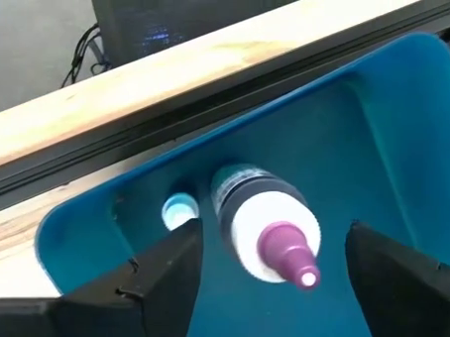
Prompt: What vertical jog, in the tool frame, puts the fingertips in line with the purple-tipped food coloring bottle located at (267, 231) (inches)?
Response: 0.3 up

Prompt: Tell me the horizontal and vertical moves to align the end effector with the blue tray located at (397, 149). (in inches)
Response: 3.1 right, 0.3 up

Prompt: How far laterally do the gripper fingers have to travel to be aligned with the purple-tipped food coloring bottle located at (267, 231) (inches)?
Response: 0.2 left

